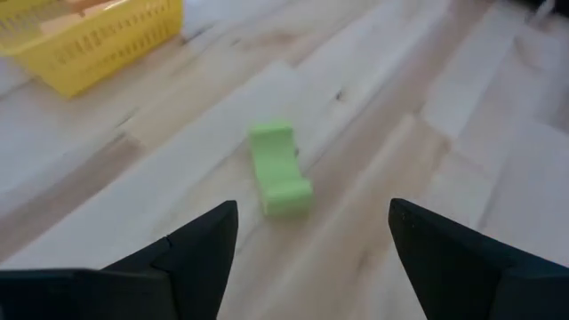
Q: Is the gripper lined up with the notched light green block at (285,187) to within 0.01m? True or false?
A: False
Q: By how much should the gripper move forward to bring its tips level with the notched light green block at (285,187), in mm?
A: Approx. 66mm.
